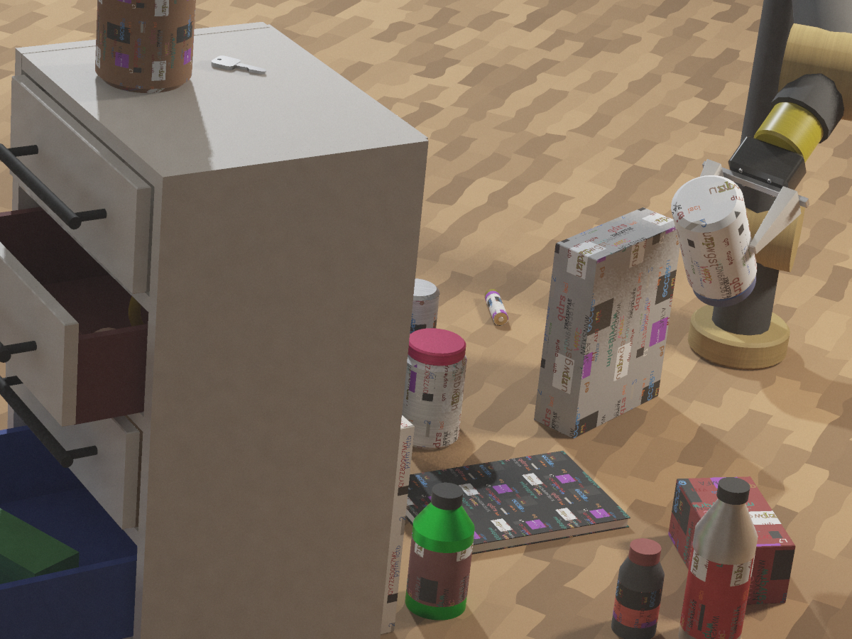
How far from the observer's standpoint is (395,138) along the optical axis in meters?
2.06

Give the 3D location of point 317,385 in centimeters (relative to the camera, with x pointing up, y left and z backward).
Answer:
(-5.5, 9.0, -211.1)

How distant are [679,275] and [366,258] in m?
1.20

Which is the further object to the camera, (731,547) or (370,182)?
(731,547)

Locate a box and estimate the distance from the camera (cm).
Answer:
(607, 321), 276.7 cm

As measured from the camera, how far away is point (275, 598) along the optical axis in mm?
2186

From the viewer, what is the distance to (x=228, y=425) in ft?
6.83

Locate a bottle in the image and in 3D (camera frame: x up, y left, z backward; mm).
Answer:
(720, 566), at (-233, -277, -2388)

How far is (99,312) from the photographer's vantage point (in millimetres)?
2207

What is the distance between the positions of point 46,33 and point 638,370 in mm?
1340

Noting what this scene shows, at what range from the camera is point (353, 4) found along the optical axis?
4.05 meters

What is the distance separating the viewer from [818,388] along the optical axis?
2968 millimetres

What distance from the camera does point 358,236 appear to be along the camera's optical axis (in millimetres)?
2066

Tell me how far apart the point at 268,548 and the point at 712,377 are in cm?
94.6

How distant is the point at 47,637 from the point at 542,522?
0.67m

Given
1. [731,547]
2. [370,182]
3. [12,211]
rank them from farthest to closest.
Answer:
[731,547]
[12,211]
[370,182]

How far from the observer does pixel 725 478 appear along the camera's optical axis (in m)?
2.39

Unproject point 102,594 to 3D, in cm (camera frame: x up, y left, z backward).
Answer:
(-23.0, 27.0, -211.6)

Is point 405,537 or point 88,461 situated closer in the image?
point 88,461
